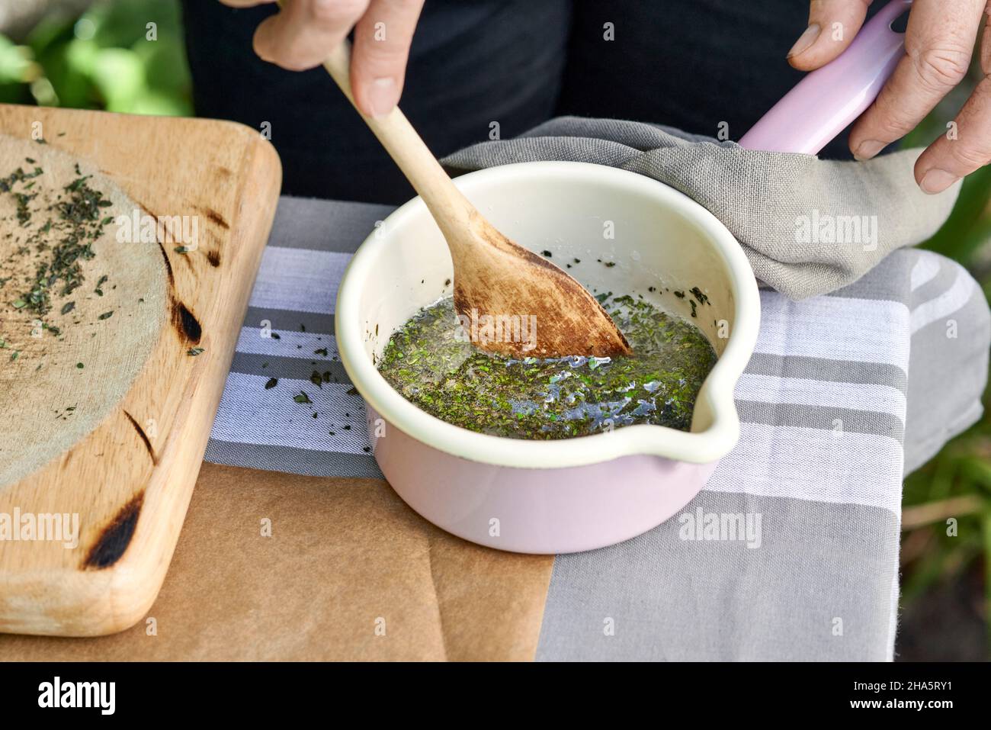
(1) Can I get the width of the saucepan white interior seen at [610, 257] (meters)? A rough figure will do. Leave out the unit.
Solution: 0.16
(2) Length of the straight line joining the wooden spoon seen at [492, 253] and the spoon handle seen at [406, 151] (meters)? A rough figure will do. Leave out the unit.
Solution: 0.05
(3) Give me the range from the camera to the wooden spoon seen at [492, 253]. (in meters) A rough figure will do. Leave out the unit.
Solution: 0.52
